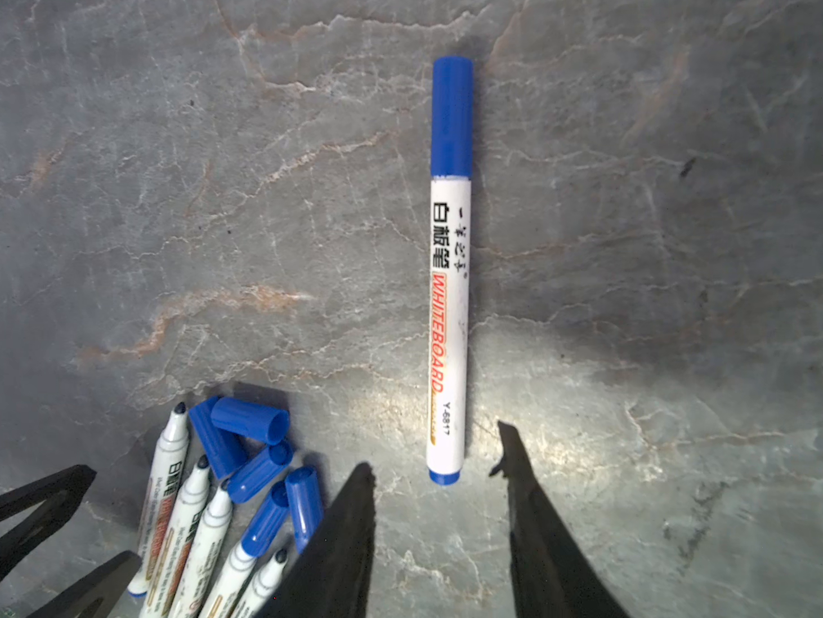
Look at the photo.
Am I, at my fingertips, closer than 7 inches to the blue pen cap located at (451, 107)?
(A) No
(B) Yes
B
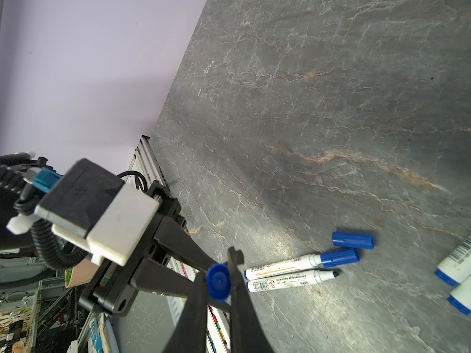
Am I, at my fingertips, closer than 3 inches to the small cap located at (439, 274)?
(A) Yes
(B) No
B
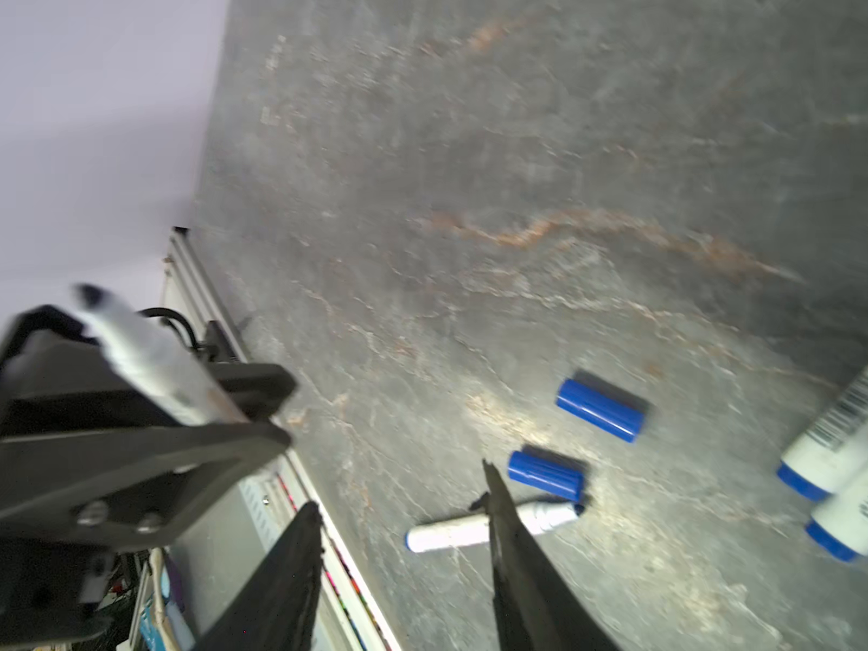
Am I, at my fingertips, closer than 11 inches to the small cap located at (816, 493)?
(A) Yes
(B) No
A
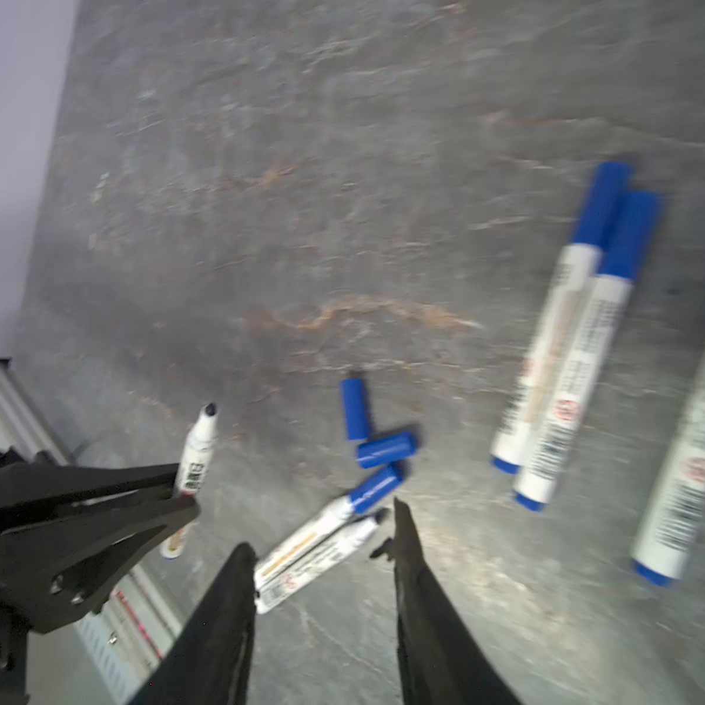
Am I, at my fingertips, closer than 3 inches to the blue cap located at (636, 218)?
(A) Yes
(B) No
B
